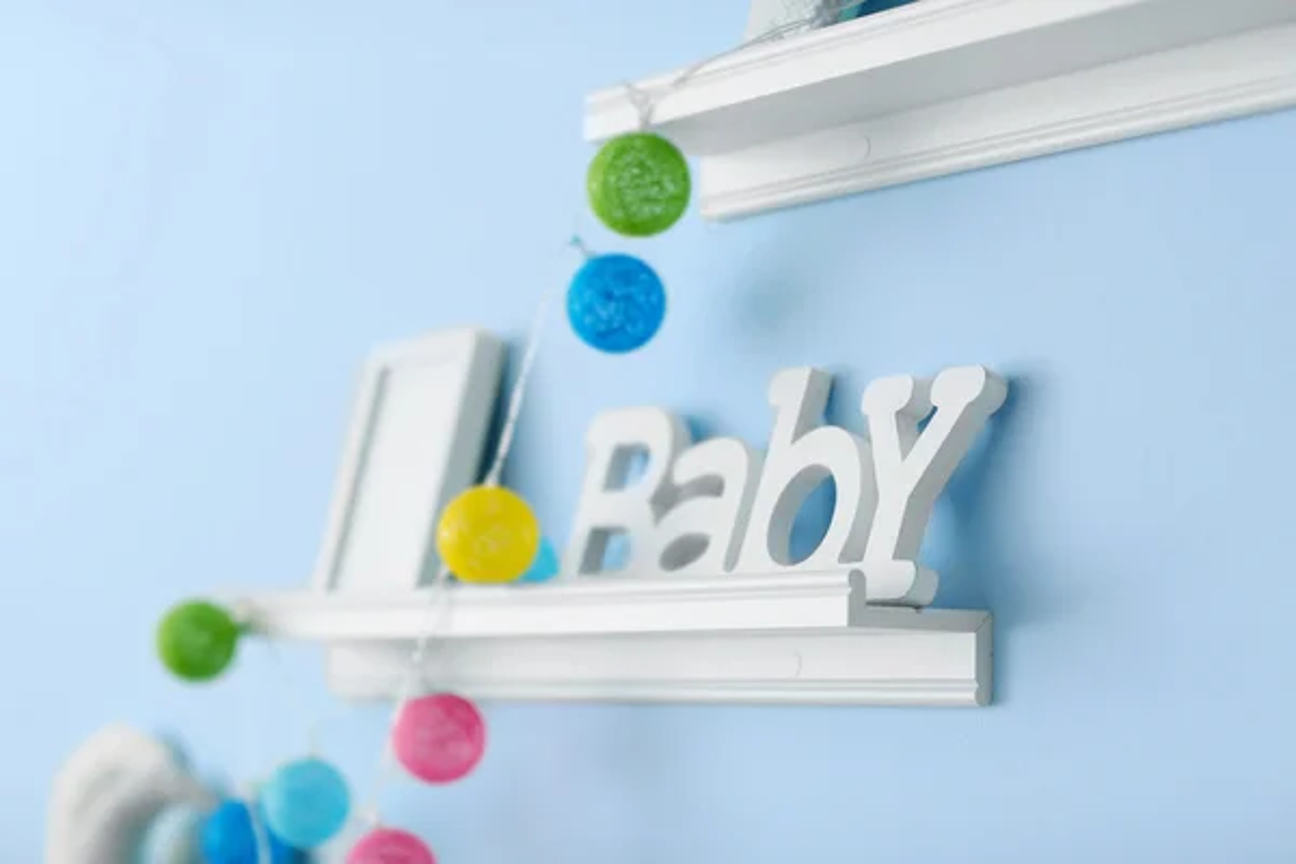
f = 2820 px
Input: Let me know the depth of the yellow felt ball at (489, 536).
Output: ~5.7 feet
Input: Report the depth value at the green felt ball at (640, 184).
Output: ~5.6 feet
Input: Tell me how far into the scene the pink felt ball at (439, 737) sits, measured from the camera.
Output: ~5.9 feet
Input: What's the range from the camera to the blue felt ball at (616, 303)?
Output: ~5.8 feet
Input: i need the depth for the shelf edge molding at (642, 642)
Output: ~5.9 feet
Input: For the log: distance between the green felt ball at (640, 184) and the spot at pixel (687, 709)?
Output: ~1.1 feet
